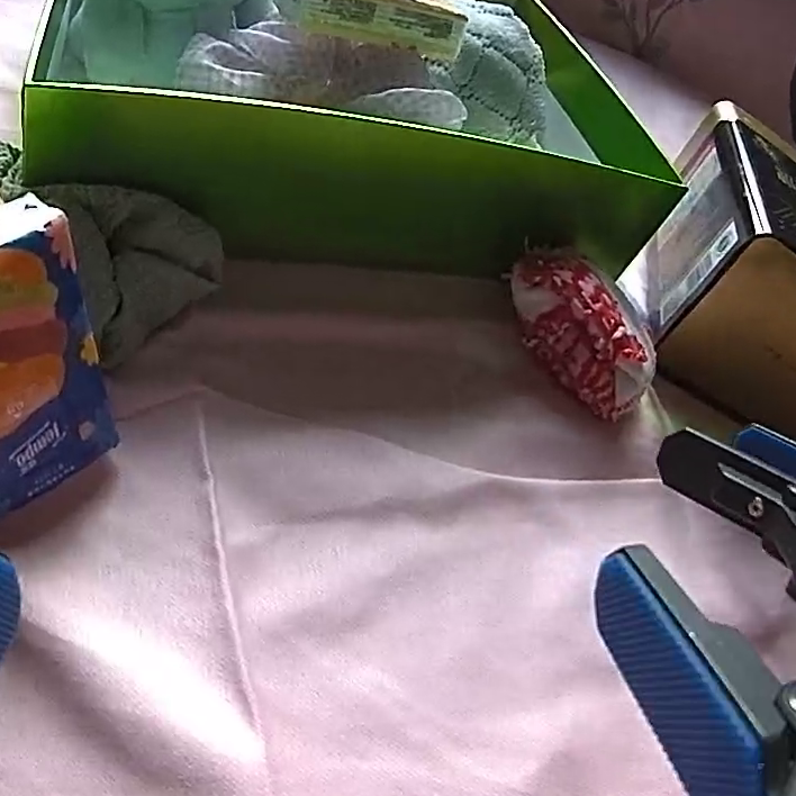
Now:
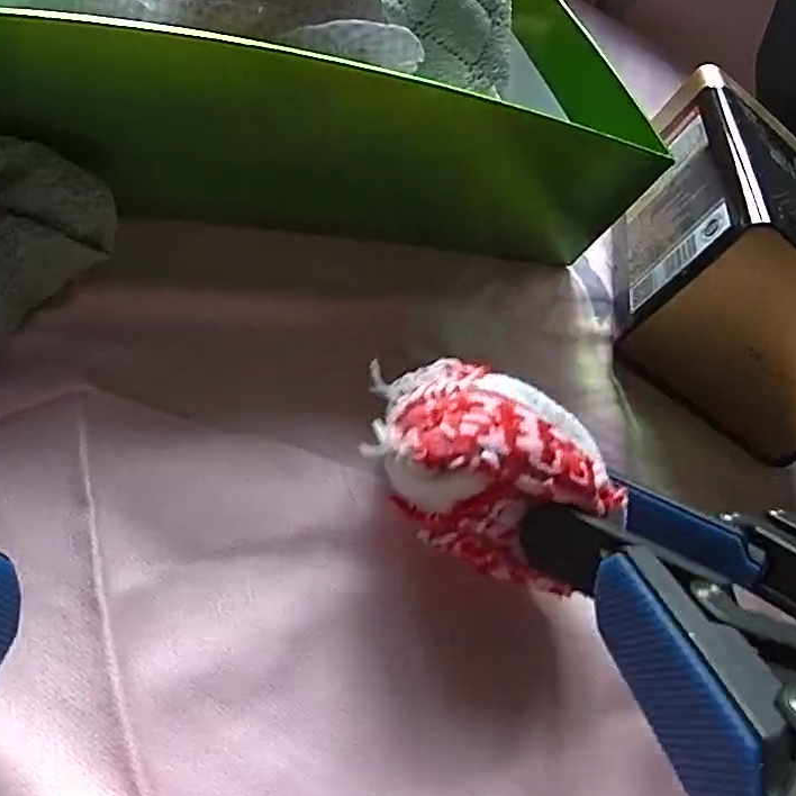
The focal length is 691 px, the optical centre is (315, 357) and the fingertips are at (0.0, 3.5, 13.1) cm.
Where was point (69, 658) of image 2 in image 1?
[191, 595]
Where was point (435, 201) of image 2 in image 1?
[485, 237]
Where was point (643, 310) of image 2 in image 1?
[671, 323]
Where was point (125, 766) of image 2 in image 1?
[237, 679]
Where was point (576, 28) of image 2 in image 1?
[600, 80]
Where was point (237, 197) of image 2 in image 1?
[320, 238]
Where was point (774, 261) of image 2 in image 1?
[781, 268]
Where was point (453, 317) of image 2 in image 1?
[507, 334]
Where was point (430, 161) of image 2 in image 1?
[476, 202]
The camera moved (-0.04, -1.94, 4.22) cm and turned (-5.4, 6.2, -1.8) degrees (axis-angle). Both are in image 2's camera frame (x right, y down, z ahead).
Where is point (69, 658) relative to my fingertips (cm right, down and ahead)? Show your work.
Same point in image 1: (191, 595)
Lens distortion: too large to triangulate
Depth by eye ≈ 13.3 cm
Right of the camera ≈ -5.3 cm
Down from the camera ≈ 6.5 cm
From the fingertips = (right, down, depth) - fingertips = (-5.3, 6.5, 13.3) - (0.0, 3.5, 13.1) = (-5.3, 3.0, 0.2) cm
Between the fingers? no
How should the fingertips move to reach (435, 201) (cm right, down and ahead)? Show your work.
Same point in image 1: (485, 237)
Lens distortion: small
Without the rotation = (485, 237) rotated by (5.4, -6.2, 1.8) degrees = (415, 176)
Parallax in y = 176 - 201 = -25 px
Pixels from centre = 176 - 357 = -181 px
Depth = (focal length * move down - pixels from centre * move ahead) / parallax = (691 * (-1.94) - (-181) * 4.22) / (-25) = (-1340.54 - (-763.82)) / (-25) = -576.72 / (-25) = 23.1 cm
Right of the camera ≈ 4.1 cm
Down from the camera ≈ -5.3 cm
From the fingertips = (right, down, depth) - fingertips = (4.1, -5.3, 23.1) - (0.0, 3.5, 13.1) = (4.1, -8.8, 10.0) cm
Between the fingers? no
